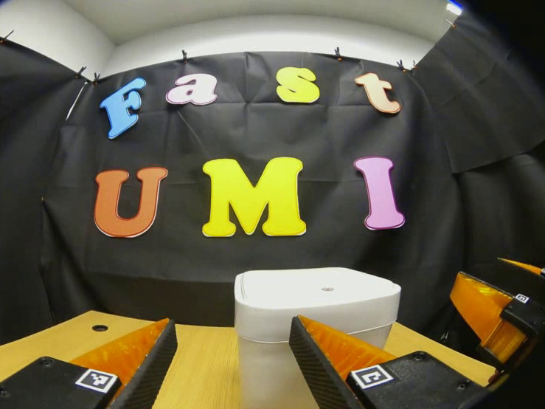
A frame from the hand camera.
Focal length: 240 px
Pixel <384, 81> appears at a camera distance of 857 mm.
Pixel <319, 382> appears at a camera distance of 80 mm.
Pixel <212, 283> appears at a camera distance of 659 mm.
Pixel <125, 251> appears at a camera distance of 649 mm.
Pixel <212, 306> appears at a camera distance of 643 mm.
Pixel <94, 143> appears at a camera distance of 712 mm.
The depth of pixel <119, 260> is 637 mm.
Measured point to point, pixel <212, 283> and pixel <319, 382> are 639 mm apart.
